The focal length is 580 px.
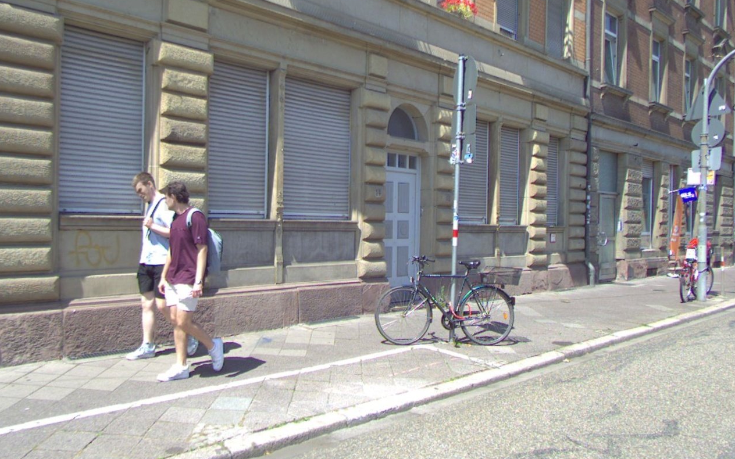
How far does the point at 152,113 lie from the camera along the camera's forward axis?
637cm

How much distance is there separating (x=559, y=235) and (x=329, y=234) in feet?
23.6

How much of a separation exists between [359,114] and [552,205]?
6702 mm

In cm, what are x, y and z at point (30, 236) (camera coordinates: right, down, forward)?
(-331, 7, 532)

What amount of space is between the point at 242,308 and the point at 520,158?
7.73 m

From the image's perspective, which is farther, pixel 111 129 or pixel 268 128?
pixel 268 128

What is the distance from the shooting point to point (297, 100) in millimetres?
8177

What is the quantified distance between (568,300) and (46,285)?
9.24m

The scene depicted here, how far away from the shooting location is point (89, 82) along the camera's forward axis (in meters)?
6.02

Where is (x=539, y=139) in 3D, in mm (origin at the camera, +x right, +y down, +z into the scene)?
(3601, -1852, 12784)

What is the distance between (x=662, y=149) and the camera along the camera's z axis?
1813 cm

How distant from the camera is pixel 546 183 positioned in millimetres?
12876

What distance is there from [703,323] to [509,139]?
4.73 m

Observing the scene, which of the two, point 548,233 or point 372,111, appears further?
point 548,233

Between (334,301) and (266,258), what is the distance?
4.17 ft

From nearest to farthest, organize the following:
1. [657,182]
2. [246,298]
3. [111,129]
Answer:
[111,129] → [246,298] → [657,182]

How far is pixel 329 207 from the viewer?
8.69 m

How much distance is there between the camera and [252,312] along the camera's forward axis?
726 cm

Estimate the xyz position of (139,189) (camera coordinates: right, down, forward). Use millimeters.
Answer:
(-2338, -399, 5680)

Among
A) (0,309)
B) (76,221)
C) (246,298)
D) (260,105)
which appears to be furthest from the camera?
(260,105)

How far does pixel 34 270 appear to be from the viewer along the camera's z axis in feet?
17.7

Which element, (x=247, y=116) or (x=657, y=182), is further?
(x=657, y=182)

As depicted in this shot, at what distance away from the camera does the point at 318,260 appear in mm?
8305
